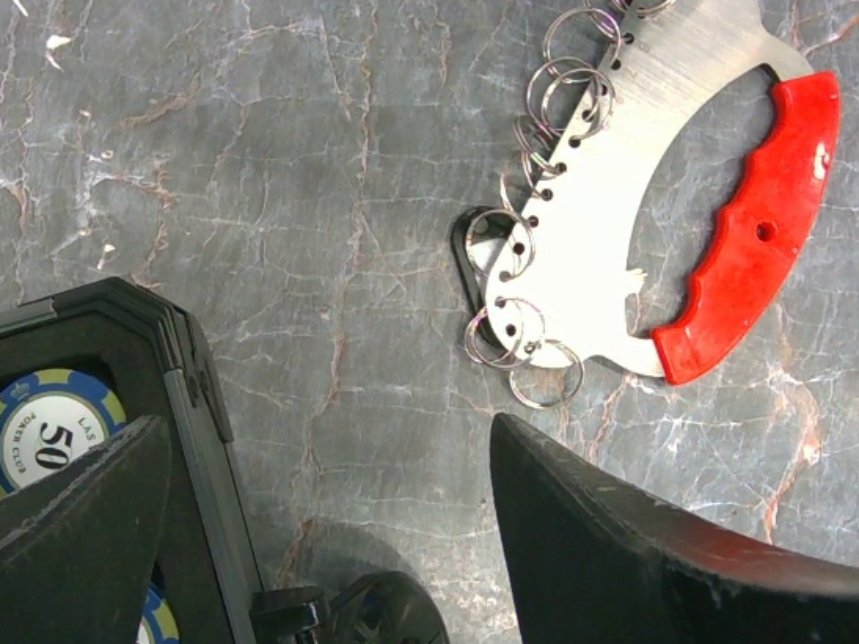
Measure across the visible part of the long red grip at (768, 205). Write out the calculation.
Physical size ≈ 11.6 cm
Opposite edges: (682, 383), (833, 74)
Apparent size = √((833 - 682)² + (383 - 74)²) = 344 px
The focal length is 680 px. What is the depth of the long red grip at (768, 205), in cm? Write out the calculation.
Distance = focal length · physical size / apparent size = 680 · 11.6 / 344 = 22.9 cm
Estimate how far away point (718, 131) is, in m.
0.229
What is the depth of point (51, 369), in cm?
17.2
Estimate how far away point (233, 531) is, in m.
0.170
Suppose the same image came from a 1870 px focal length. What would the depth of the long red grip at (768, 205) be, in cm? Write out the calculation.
Distance = focal length · physical size / apparent size = 1870 · 11.6 / 344 = 63.1 cm
